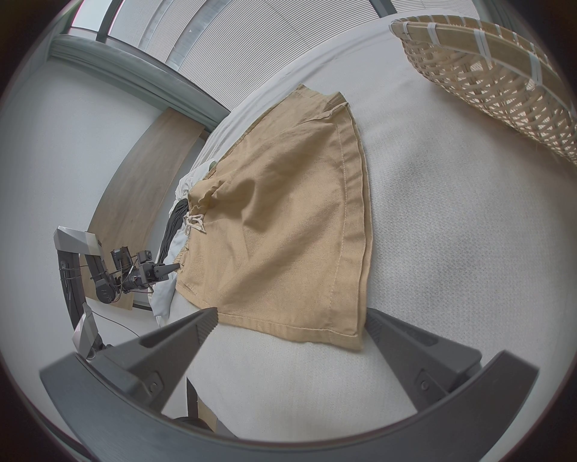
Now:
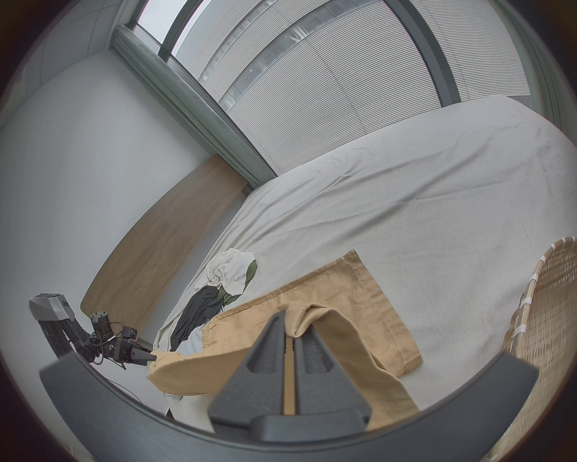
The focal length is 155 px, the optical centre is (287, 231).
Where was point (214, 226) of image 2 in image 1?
[181, 173]
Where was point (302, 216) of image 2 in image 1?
[251, 113]
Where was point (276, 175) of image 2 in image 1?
[230, 111]
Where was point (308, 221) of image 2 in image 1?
[255, 112]
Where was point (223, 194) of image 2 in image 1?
[182, 142]
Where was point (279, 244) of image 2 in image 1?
[233, 139]
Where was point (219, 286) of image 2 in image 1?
[189, 197]
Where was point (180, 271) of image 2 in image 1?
[158, 221]
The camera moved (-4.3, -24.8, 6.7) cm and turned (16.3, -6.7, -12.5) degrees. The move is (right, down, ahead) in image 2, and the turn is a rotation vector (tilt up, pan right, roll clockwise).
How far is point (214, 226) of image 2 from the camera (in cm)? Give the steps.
Match in image 1: (181, 173)
Lens distortion: too large to triangulate
Depth ≈ 113.1 cm
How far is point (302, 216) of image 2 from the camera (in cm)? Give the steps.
Match in image 1: (251, 113)
Lens distortion: too large to triangulate
Depth ≈ 53.4 cm
